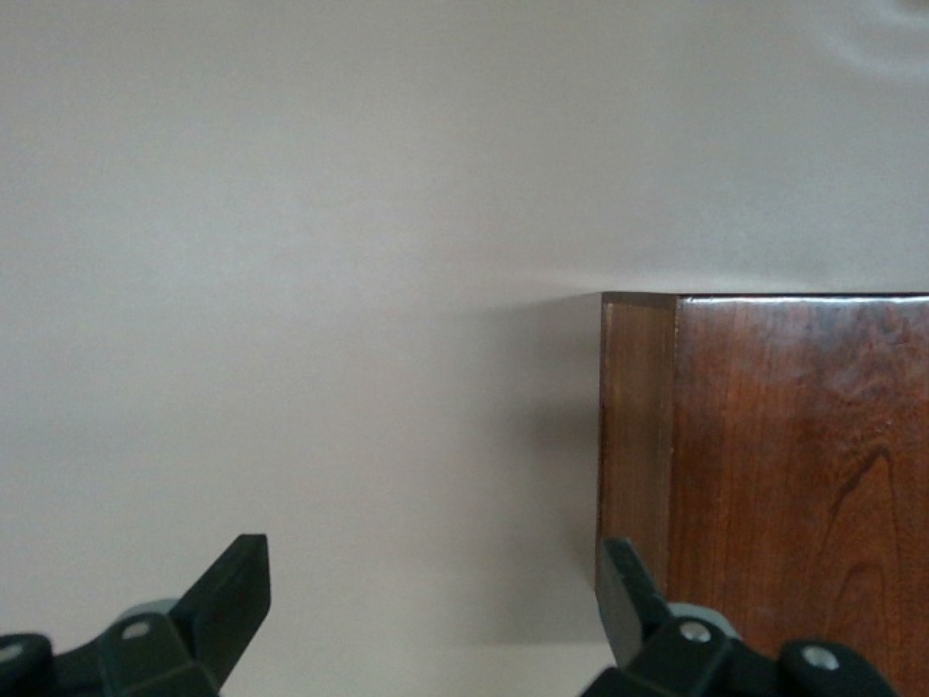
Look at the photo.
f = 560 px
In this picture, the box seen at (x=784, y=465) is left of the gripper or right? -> I'm going with right.
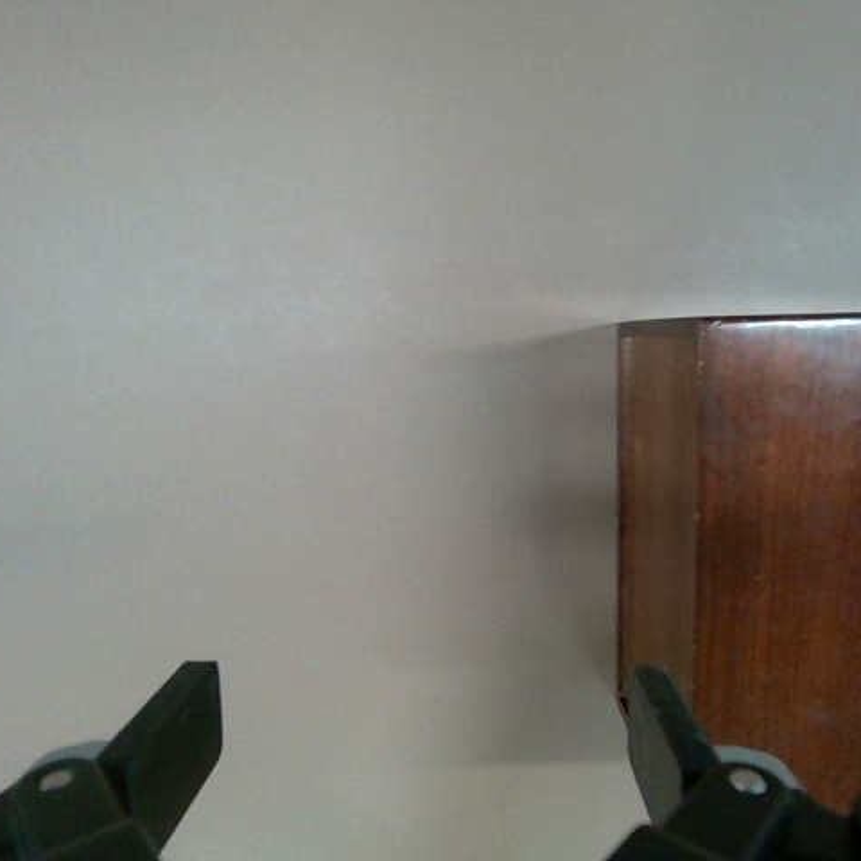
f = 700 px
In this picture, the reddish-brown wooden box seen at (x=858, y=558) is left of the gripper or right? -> I'm going with right.
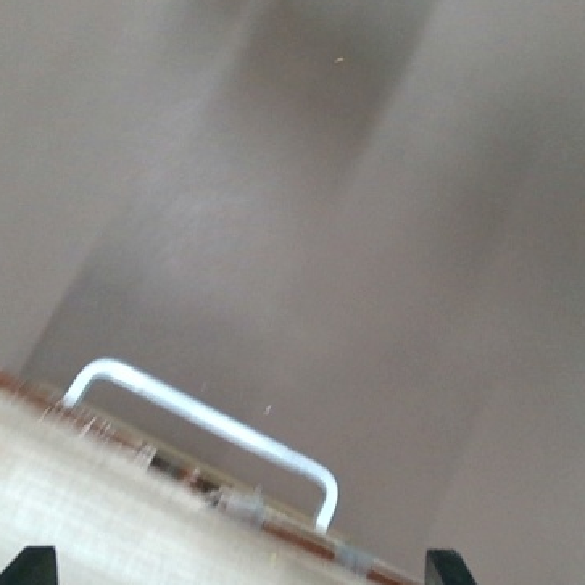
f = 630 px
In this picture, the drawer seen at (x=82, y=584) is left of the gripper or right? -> I'm going with left.
